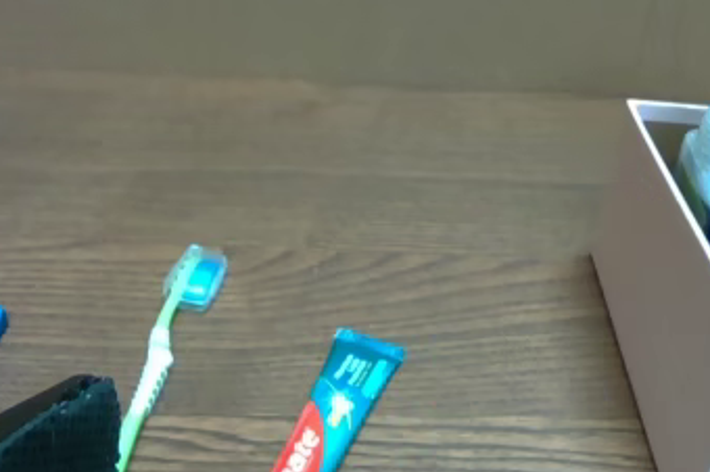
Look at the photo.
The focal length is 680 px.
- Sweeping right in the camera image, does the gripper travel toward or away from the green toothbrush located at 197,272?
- Away from
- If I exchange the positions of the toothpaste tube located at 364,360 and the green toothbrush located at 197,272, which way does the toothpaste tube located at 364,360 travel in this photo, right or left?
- Left
